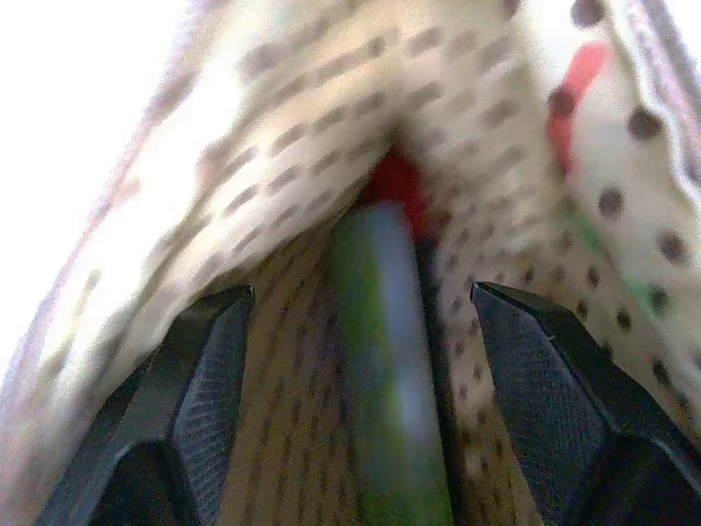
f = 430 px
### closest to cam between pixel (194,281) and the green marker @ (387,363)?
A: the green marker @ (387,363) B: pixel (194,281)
B

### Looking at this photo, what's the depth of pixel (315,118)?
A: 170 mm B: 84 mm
B

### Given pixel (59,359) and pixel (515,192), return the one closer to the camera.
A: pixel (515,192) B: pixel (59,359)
B

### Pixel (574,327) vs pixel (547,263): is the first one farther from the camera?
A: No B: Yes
A

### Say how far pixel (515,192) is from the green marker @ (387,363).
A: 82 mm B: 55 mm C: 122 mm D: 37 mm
B

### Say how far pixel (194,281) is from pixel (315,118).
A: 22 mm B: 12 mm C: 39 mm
C

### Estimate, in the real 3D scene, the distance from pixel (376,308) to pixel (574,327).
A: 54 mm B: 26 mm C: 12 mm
A

